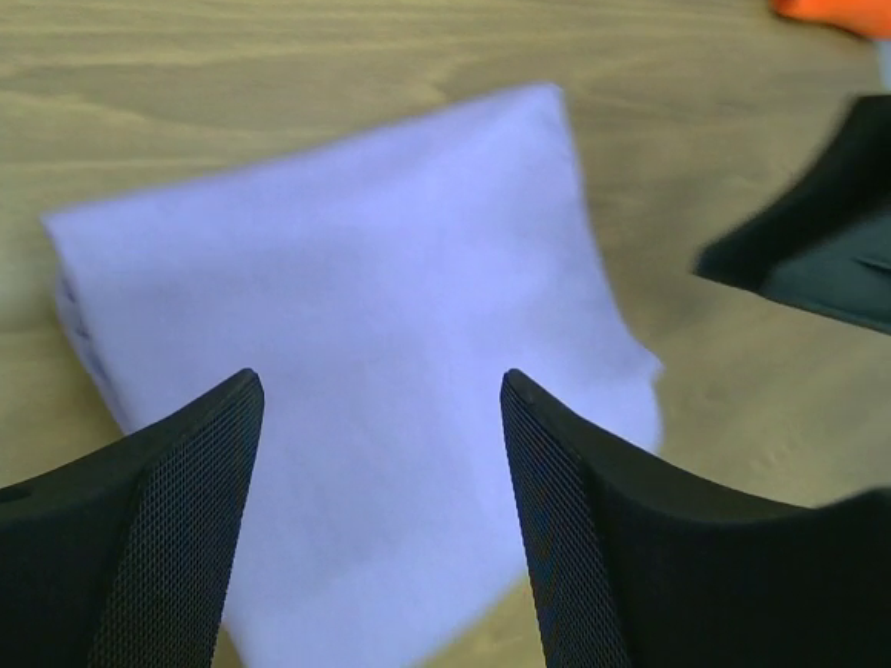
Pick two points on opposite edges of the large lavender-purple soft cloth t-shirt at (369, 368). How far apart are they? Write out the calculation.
Actual size ~ 22.7 cm
Edges: (293, 156), (463, 630)
Apparent size = sqrt((463 - 293)**2 + (630 - 156)**2) = 504 px
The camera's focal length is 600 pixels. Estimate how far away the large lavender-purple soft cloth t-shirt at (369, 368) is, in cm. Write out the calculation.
Depth = focal length * actual size / apparent size = 600 * 22.7 / 504 = 27.0 cm
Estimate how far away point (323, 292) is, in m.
0.263
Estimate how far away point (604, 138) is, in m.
0.366
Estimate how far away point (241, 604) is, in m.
0.231
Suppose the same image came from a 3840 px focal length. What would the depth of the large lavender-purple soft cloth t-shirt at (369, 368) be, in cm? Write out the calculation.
Depth = focal length * actual size / apparent size = 3840 * 22.7 / 504 = 173.0 cm
